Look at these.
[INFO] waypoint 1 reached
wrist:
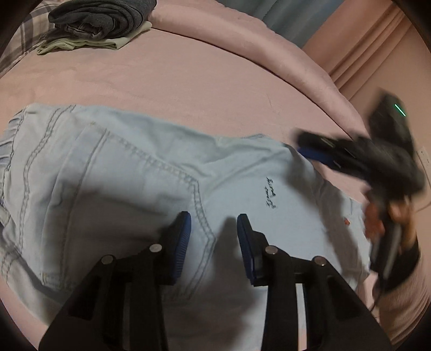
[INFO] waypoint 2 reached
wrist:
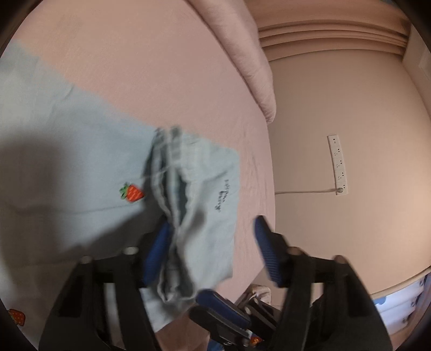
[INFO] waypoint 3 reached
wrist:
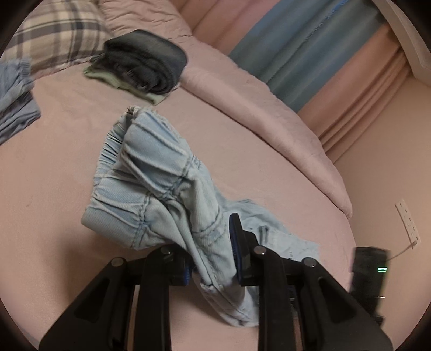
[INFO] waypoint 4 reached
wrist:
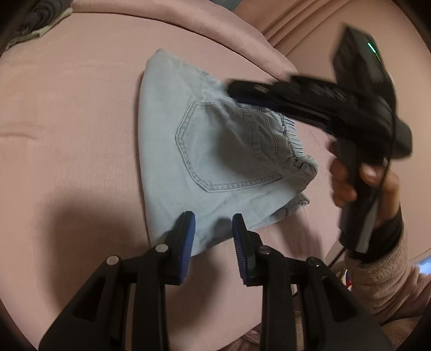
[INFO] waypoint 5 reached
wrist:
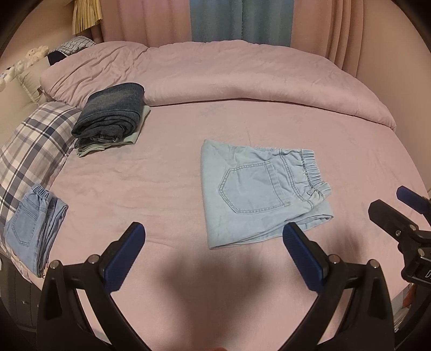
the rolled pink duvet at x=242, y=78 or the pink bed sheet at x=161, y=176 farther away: the rolled pink duvet
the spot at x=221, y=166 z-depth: 31 cm
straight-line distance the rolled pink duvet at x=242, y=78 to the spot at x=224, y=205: 42 cm
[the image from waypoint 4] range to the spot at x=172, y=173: 13 cm
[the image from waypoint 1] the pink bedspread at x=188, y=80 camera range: 21 cm
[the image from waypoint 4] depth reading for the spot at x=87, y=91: 11 cm
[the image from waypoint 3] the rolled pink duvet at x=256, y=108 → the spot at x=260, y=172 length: 24 cm
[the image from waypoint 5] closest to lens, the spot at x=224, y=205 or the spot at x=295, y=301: the spot at x=295, y=301
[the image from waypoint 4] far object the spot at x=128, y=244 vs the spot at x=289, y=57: the spot at x=289, y=57
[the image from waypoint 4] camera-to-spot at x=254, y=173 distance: 17 cm
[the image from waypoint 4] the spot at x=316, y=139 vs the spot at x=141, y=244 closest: the spot at x=141, y=244
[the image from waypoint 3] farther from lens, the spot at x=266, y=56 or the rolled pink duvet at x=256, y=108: the spot at x=266, y=56
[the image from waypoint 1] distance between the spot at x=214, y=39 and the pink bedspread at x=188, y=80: 25 cm
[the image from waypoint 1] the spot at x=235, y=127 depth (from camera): 19 cm
